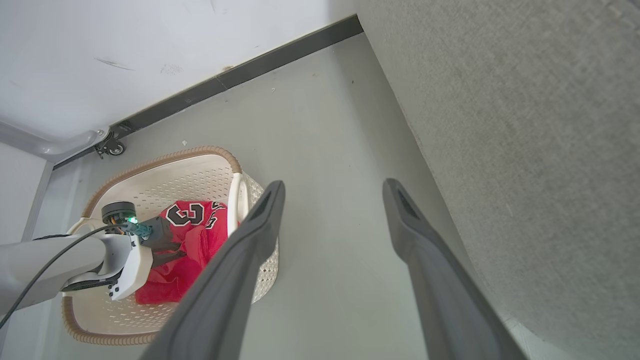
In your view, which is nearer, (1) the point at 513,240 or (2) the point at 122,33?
(1) the point at 513,240

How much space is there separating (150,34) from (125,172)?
0.281 meters

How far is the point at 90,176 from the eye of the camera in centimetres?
65.8

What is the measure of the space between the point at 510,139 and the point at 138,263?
391 mm

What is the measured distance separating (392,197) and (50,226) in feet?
2.810

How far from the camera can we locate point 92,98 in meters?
0.545

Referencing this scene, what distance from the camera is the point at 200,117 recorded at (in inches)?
23.95

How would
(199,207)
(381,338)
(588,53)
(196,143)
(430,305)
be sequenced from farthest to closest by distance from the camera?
(196,143) → (199,207) → (381,338) → (588,53) → (430,305)

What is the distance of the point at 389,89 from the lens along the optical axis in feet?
1.570

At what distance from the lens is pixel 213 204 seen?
450 mm

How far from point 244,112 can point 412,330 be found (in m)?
0.525

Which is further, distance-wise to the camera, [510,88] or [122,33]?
[122,33]

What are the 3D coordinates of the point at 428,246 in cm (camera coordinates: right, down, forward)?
(3.2, 2.0, 7.2)

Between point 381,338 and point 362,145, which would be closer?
point 381,338

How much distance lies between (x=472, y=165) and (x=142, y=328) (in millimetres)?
421

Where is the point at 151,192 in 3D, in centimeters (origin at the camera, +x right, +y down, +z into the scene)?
(-29.3, 2.7, 42.1)

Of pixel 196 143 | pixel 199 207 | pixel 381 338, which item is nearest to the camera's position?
pixel 381 338

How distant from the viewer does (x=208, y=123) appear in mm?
592

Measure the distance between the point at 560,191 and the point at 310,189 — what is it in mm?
367

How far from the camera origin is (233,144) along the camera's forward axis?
1.783ft

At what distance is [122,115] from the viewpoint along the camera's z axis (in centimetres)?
61.2

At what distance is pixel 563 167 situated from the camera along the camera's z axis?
102mm

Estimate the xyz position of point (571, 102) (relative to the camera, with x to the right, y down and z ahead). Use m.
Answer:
(0.100, -0.030, 0.094)
